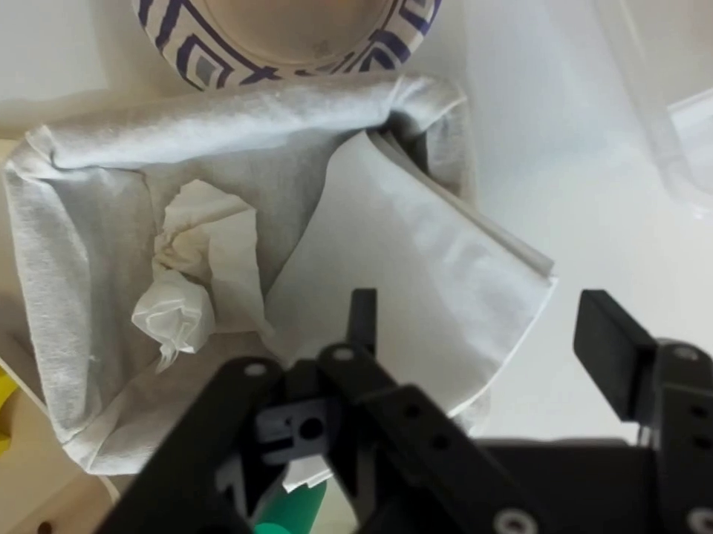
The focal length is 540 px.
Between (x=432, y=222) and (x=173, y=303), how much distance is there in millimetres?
118

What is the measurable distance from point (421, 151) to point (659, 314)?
6.68 inches

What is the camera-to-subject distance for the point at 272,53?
280mm

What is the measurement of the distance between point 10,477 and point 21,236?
0.203m

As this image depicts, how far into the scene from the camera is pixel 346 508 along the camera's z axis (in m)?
0.335

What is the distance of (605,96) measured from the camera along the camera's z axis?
26.4 centimetres

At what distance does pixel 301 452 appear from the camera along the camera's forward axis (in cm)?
11.8

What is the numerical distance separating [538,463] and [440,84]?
0.451ft

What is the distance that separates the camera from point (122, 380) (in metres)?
0.251

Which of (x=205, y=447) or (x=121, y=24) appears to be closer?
(x=205, y=447)

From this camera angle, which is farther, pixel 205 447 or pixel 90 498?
pixel 90 498

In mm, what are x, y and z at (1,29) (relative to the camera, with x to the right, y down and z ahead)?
(-190, -128, 300)

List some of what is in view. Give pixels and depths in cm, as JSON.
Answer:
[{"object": "crumpled paper", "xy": [180, 297], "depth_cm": 23.8}]

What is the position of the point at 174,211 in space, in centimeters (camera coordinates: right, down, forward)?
(-8.7, -2.6, 26.3)

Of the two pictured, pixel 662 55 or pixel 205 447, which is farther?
pixel 662 55

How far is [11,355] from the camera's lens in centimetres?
30.1

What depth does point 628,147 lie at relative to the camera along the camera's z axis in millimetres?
267

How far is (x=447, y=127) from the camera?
191mm
